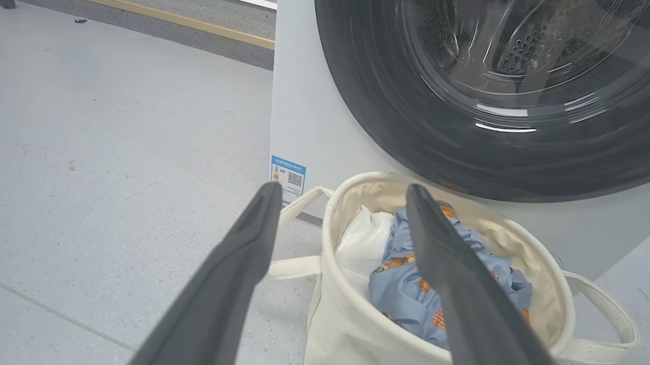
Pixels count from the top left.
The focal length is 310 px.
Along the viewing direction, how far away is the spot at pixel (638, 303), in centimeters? 57 centimeters.
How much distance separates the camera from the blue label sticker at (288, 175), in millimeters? 544 millimeters.
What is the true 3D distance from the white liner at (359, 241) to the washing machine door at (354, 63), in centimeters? 25 centimeters.
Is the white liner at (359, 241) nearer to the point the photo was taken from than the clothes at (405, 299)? No.
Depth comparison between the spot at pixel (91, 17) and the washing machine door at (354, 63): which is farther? The spot at pixel (91, 17).
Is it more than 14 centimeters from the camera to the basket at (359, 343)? Yes.
